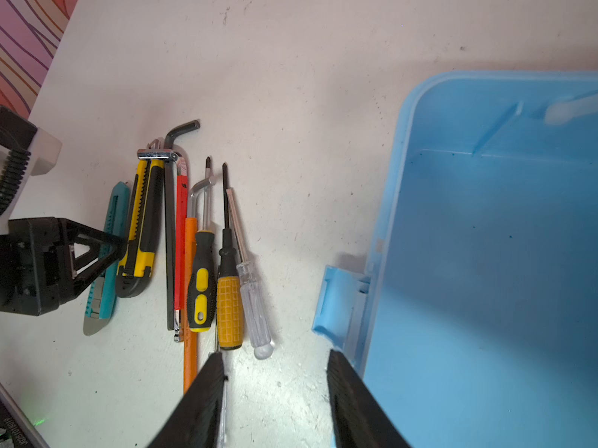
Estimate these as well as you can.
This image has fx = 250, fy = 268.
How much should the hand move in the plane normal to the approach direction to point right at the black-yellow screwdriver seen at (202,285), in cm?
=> left by 6 and down by 6
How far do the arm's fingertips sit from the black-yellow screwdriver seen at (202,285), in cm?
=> 14
